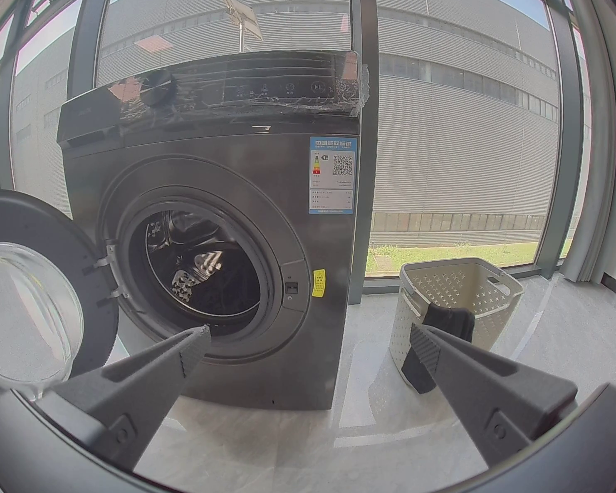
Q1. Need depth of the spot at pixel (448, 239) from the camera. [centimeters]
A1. 105.5

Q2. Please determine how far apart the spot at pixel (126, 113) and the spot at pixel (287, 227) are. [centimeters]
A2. 32.8

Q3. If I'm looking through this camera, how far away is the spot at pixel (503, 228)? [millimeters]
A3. 1036

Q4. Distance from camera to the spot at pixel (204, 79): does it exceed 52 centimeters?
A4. Nope

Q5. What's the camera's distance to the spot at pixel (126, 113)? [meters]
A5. 0.237

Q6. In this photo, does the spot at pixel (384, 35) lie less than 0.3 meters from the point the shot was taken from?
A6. Nope

